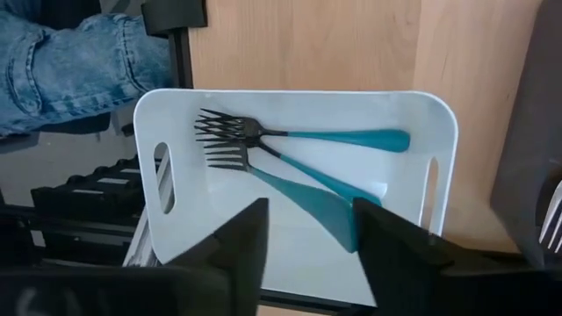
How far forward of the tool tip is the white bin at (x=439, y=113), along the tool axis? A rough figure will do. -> Roughly 5 centimeters.
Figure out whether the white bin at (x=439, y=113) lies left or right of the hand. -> Right.
